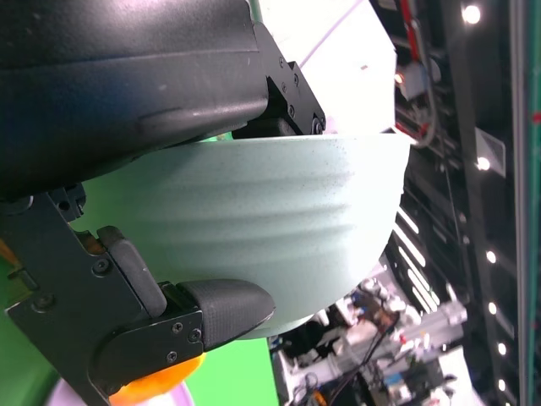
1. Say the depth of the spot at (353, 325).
2.77 m
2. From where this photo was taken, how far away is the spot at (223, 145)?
0.09 m
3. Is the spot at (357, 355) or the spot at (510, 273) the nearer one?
the spot at (357, 355)
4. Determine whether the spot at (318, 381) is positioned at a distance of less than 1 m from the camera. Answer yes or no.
no
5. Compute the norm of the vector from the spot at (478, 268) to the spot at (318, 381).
3.46 m
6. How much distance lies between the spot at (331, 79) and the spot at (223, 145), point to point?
2.00 m
